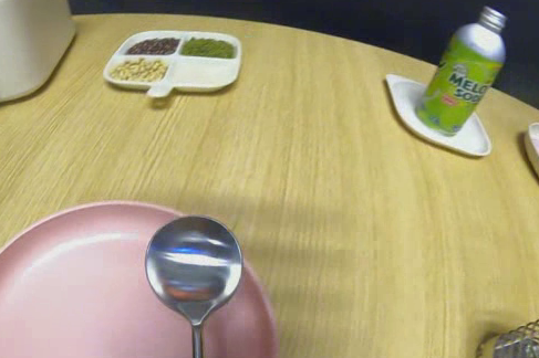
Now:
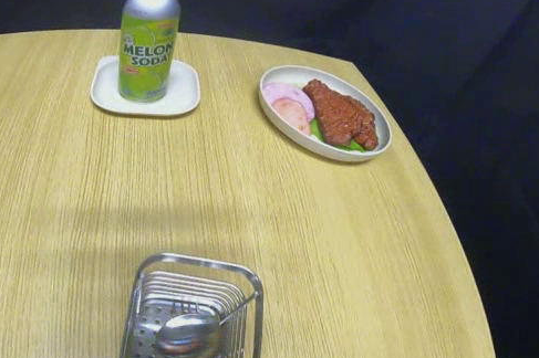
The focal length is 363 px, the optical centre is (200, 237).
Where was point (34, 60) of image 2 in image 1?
[311, 58]
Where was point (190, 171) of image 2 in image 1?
[500, 216]
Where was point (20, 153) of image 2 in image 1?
[346, 159]
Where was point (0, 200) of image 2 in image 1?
[340, 209]
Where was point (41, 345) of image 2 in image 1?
out of view
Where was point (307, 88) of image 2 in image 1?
out of view
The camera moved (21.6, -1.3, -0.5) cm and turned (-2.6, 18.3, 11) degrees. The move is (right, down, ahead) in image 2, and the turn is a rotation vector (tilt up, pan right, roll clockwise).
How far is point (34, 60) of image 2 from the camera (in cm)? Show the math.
Match in image 1: (311, 58)
Lens distortion: too large to triangulate
Estimated depth ~ 46.7 cm
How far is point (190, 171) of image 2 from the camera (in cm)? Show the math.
Match in image 1: (500, 216)
Lens distortion: too large to triangulate
Estimated depth ~ 38.3 cm
